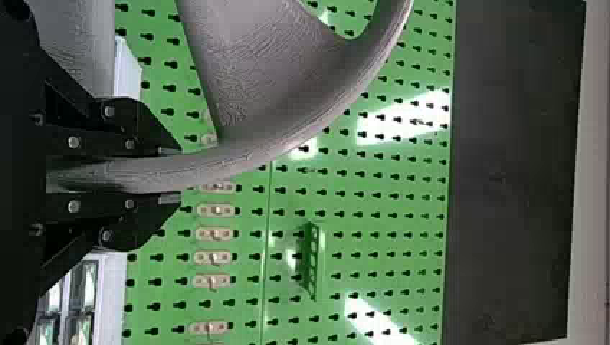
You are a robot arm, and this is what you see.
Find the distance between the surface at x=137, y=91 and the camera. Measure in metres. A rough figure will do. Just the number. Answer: 0.59
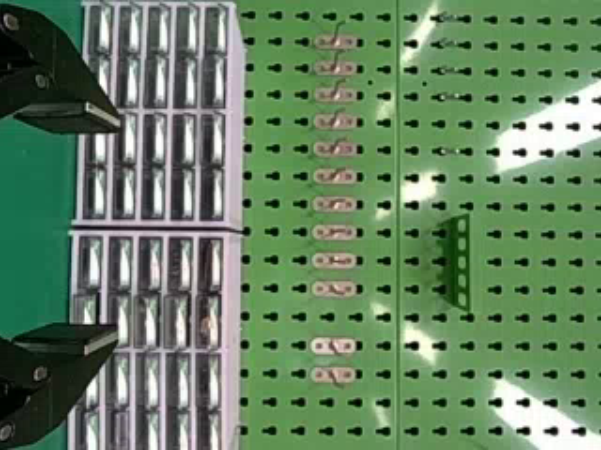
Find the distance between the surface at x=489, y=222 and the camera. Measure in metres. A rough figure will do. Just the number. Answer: 0.72
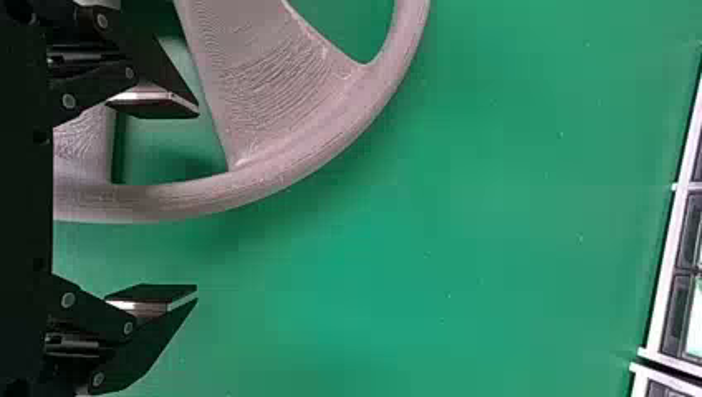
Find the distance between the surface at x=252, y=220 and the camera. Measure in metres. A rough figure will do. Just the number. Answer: 0.19
